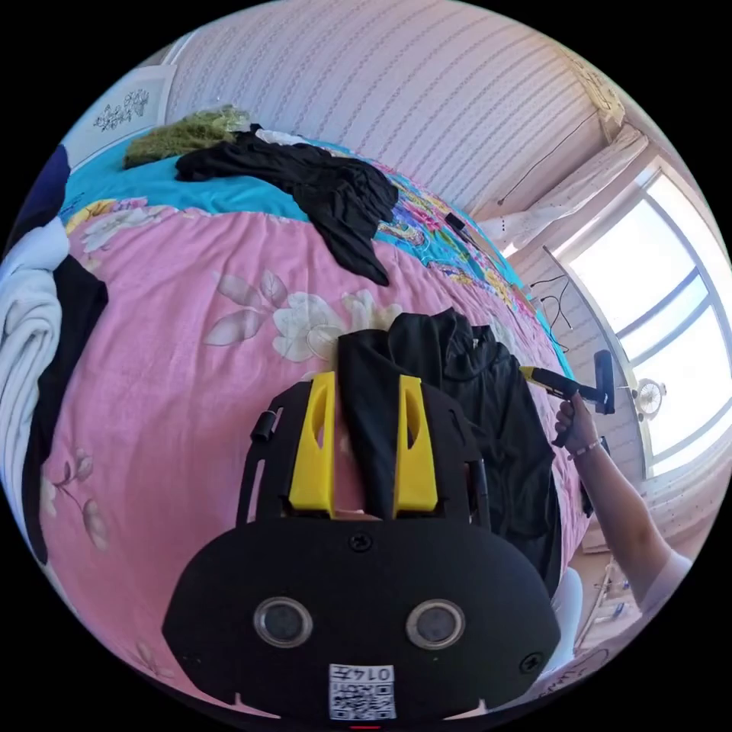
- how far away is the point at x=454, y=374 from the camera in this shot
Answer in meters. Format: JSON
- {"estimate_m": 0.267}
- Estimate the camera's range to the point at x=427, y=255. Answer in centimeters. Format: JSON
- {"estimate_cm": 47.0}
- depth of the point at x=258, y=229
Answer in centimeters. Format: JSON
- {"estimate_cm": 23.4}
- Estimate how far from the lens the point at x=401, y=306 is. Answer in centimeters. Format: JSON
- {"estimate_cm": 28.6}
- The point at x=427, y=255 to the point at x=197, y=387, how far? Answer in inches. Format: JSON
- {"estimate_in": 20.8}
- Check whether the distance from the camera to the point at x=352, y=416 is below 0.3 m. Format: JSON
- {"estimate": true}
